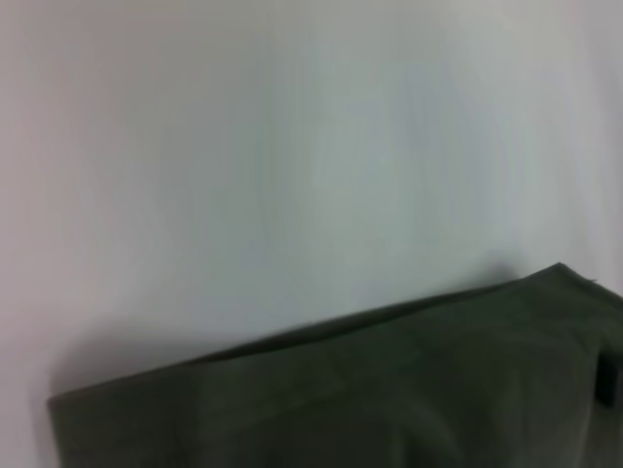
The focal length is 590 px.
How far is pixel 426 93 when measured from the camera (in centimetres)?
31.9

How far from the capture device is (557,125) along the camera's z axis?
43.5 cm

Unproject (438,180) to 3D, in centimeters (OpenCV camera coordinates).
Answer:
(7.1, -3.1, 31.5)

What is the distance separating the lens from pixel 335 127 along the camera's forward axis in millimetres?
262

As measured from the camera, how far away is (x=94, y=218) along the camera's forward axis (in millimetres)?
179

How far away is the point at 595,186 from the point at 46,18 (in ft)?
1.38

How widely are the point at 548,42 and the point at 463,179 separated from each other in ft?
0.61

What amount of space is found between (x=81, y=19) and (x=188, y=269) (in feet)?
0.28

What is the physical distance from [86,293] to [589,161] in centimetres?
41.7

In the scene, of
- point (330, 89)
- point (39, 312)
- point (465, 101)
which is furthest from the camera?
point (465, 101)

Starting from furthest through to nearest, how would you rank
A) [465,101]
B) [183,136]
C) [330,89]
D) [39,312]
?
[465,101] > [330,89] > [183,136] > [39,312]

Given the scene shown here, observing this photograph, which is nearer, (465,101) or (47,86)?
(47,86)

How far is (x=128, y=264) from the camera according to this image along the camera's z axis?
0.19 metres

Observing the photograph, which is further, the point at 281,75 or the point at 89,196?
the point at 281,75

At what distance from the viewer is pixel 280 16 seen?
0.824ft

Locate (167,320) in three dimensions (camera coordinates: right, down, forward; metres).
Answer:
(-0.045, 0.027, 0.194)

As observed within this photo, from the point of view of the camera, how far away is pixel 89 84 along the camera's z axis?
0.606 ft

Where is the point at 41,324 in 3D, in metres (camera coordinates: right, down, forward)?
(-0.073, 0.024, 0.166)

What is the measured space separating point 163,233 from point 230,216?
0.03 m

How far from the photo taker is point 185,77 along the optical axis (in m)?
0.21

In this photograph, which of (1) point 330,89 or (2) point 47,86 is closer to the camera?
(2) point 47,86

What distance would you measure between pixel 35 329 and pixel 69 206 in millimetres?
36

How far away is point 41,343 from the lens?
16.6 centimetres
